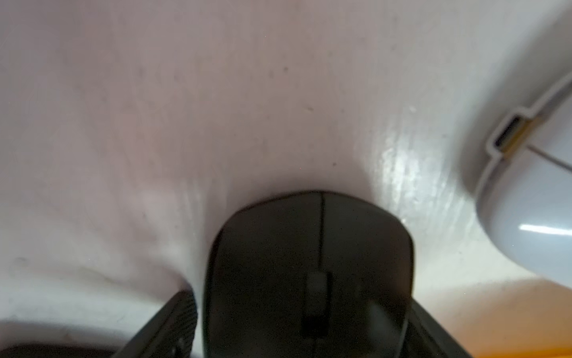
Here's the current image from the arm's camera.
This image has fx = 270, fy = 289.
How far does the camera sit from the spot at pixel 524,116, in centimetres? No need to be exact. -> 6 cm
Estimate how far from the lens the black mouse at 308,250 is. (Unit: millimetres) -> 72 mm
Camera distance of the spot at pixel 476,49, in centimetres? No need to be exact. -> 6 cm
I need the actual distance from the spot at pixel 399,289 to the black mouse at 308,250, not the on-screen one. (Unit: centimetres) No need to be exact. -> 3 cm
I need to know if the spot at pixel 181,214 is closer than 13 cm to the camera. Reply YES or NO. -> YES
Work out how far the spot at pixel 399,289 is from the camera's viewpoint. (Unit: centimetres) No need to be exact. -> 8 cm
